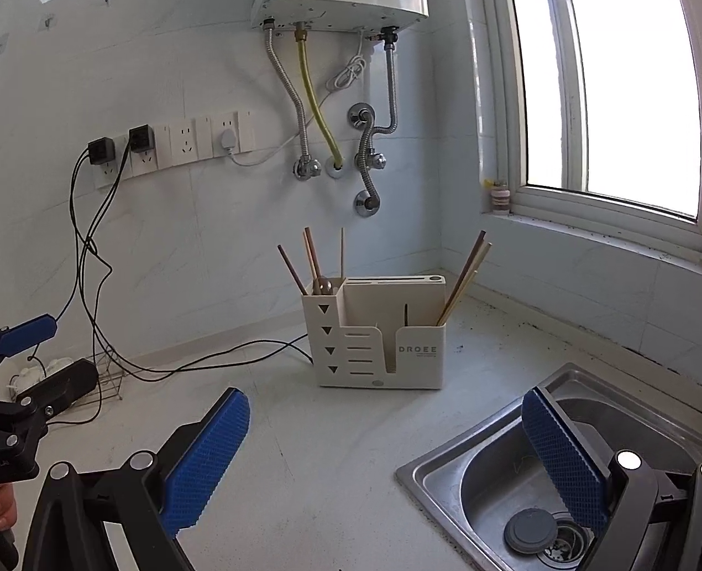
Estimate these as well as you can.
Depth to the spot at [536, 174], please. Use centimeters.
The camera is 67.4 cm from the spot at [536, 174].
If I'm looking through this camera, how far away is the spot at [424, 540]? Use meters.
The camera is 0.280 m from the spot at [424, 540].
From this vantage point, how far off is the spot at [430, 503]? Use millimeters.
Estimated at 322 mm.
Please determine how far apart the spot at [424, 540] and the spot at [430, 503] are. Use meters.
My estimate is 0.050 m.
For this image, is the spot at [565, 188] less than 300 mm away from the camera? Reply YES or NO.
NO
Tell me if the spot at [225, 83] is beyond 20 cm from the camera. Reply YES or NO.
YES
